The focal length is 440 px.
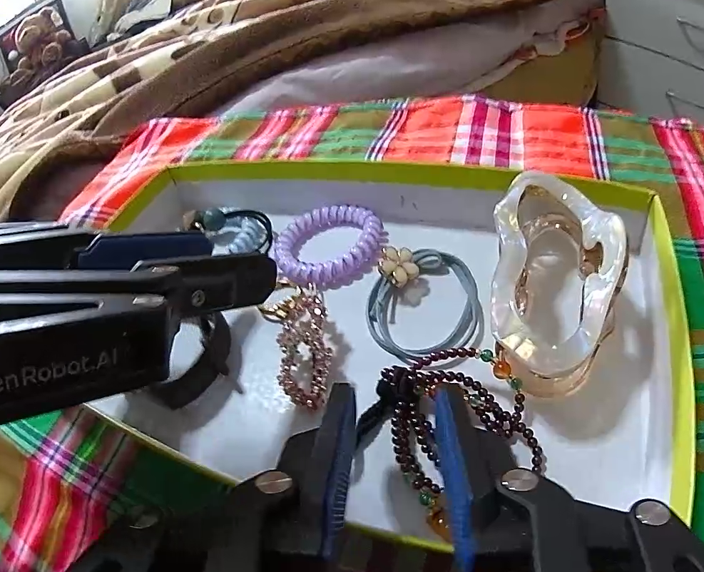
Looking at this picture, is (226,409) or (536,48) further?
(536,48)

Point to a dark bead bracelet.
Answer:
[453,379]

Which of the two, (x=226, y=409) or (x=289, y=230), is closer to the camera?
(x=226, y=409)

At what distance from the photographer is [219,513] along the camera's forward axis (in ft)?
0.233

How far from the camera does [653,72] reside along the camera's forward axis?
567mm

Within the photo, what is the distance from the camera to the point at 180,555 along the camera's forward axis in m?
0.063

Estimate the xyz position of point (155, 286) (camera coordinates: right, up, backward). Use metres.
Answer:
(-0.049, 0.000, -0.102)

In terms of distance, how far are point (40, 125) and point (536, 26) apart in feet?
3.202

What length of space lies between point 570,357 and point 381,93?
0.484 metres

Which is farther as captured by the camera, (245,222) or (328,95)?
(328,95)

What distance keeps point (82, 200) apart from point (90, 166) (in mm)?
140

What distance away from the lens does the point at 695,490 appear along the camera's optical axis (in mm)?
101

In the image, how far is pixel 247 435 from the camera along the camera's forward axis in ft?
0.508

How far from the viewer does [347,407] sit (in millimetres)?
107

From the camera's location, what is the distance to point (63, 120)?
2.167 ft

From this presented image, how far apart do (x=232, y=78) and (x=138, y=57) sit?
58.1cm

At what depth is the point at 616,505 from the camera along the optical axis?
0.108m

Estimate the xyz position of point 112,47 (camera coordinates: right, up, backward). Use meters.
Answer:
(-0.818, 0.785, -1.147)
